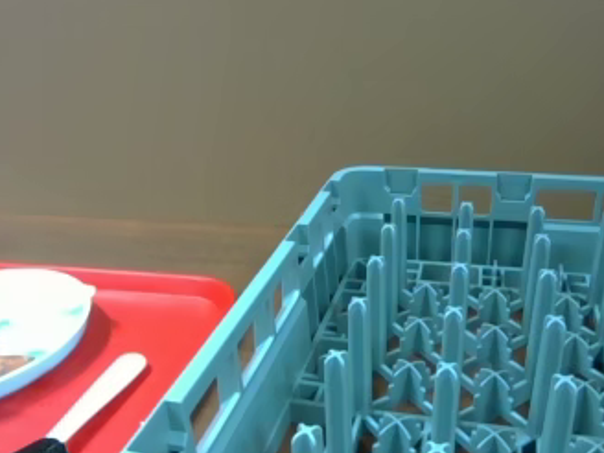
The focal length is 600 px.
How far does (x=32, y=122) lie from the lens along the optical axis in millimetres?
695

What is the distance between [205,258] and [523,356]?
324 mm

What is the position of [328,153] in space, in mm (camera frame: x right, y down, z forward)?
(29, -74, 621)

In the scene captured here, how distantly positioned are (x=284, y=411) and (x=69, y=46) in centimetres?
47.4

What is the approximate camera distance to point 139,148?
2.208 ft

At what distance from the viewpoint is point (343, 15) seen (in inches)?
22.32

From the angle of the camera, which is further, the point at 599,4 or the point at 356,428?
the point at 599,4

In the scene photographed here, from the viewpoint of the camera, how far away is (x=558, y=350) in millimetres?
352

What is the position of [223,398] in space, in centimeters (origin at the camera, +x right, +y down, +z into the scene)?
(-3.8, 8.5, 29.6)

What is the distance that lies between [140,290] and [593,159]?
0.44m

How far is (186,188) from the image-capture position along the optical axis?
2.225 feet

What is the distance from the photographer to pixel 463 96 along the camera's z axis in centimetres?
56.5

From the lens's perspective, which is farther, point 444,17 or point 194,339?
point 444,17

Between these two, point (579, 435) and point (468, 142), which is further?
point (468, 142)

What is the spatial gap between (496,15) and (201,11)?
28.1cm

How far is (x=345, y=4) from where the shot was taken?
1.847ft

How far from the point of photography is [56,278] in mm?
522

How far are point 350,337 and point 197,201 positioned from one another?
1.264 feet

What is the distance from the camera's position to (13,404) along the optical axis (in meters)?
0.41

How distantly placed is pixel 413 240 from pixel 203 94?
273 mm

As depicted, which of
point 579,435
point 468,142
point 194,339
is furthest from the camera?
point 468,142

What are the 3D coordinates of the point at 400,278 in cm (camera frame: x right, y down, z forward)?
(8.0, 4.3, 47.8)

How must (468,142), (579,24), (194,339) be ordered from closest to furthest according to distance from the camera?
1. (194,339)
2. (579,24)
3. (468,142)
